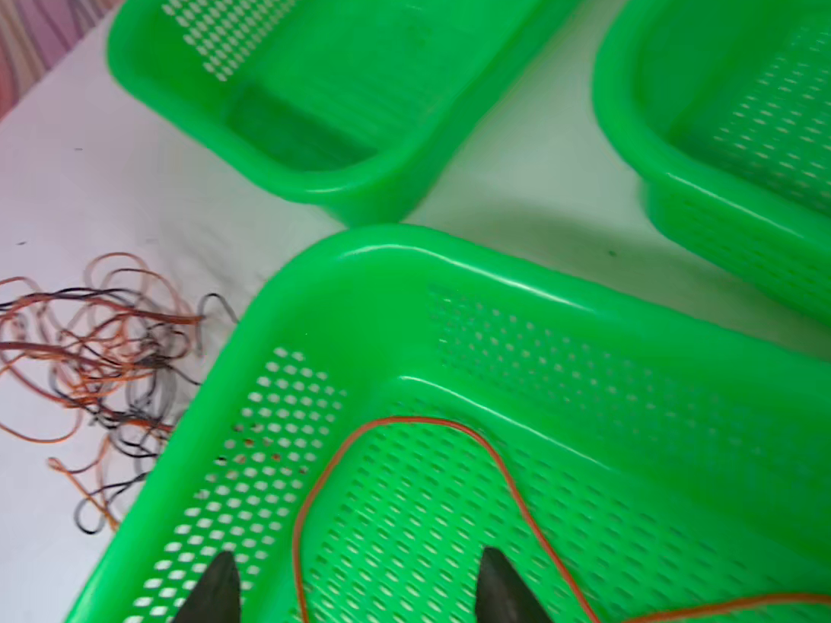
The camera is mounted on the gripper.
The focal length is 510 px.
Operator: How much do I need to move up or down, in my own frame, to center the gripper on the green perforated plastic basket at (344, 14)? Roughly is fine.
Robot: Up: 3 inches.
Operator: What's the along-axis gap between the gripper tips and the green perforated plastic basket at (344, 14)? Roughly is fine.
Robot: 17 inches.
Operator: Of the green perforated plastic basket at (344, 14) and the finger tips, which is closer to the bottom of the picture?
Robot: The finger tips.
